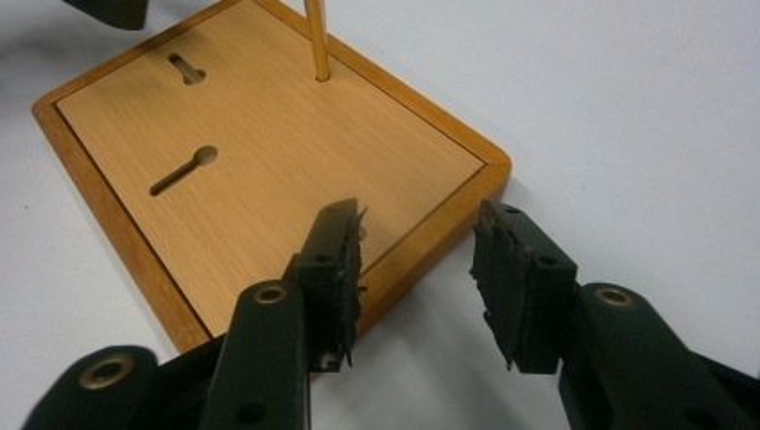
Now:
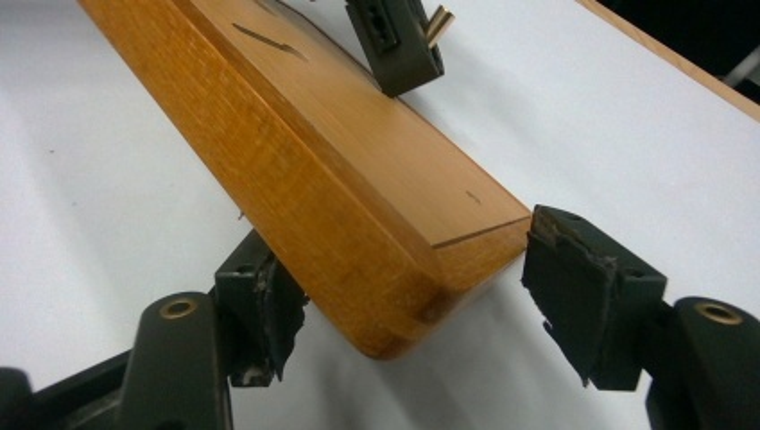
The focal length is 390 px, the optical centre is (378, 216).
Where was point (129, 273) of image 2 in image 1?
[104, 296]
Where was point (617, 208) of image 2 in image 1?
[585, 101]
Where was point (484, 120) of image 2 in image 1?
[425, 49]
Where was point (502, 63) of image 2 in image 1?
out of view
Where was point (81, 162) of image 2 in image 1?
[51, 209]
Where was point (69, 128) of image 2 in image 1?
[36, 181]
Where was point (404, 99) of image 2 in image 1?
[339, 58]
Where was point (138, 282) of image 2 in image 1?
[113, 302]
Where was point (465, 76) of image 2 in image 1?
[400, 6]
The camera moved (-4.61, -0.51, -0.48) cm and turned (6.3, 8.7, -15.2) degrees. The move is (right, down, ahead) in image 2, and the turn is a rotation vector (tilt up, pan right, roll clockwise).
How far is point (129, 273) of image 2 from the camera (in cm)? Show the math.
Same point in image 1: (104, 296)
Lens distortion: small
Corrected for the turn = (104, 296) rotated by (-6.3, -8.7, 15.2) degrees = (-23, 259)
Shift in x = -23 - 129 = -152 px
Pixels from centre = -23 - 378 = -401 px
Depth = (focal length * move right - pixels from centre * move ahead) / shift = (390 * (-4.61) - (-401) * (-0.48)) / (-152) = (-1797.9 - 192.48) / (-152) = -1990.38 / (-152) = 13.1 cm
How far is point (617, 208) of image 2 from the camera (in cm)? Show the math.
Same point in image 1: (585, 101)
Lens distortion: small
Corrected for the turn = (585, 101) rotated by (-6.3, -8.7, 15.2) degrees = (527, 197)
Shift in x = 527 - 617 = -90 px
Pixels from centre = 527 - 378 = 149 px
Depth = (focal length * move right - pixels from centre * move ahead) / shift = (390 * (-4.61) - 149 * (-0.48)) / (-90) = (-1797.9 - (-71.52)) / (-90) = -1726.38 / (-90) = 19.2 cm
